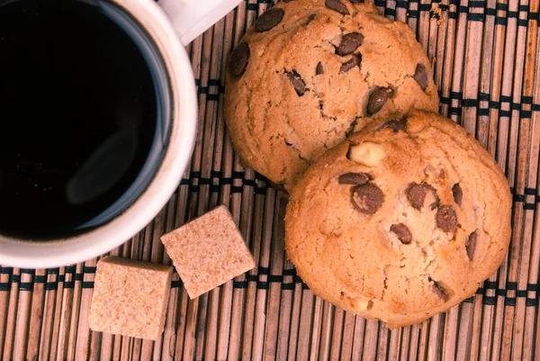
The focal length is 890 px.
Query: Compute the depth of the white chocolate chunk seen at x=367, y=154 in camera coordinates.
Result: 22.6 cm
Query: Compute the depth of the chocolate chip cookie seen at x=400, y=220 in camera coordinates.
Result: 22.8 cm
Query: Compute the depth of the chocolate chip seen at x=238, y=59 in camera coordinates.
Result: 24.1 cm
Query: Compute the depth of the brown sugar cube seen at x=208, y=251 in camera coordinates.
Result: 24.8 cm
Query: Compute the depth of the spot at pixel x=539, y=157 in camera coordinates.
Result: 25.9 cm
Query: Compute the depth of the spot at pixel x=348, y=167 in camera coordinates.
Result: 22.7 cm
